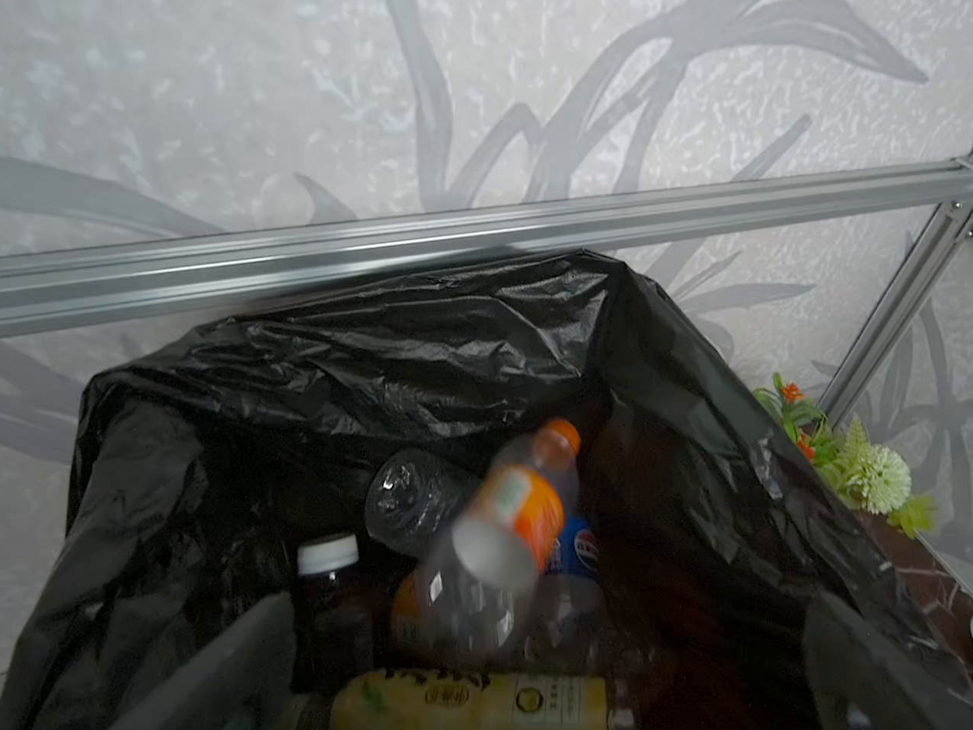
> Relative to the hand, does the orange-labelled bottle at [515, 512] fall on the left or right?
Left.
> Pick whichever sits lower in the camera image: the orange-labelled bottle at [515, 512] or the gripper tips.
The gripper tips.
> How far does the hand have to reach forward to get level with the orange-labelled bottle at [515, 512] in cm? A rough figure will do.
17cm.
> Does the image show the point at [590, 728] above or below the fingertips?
Below.
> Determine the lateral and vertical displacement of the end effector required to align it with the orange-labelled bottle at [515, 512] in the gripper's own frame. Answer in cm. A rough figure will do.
Left 2cm, down 14cm.
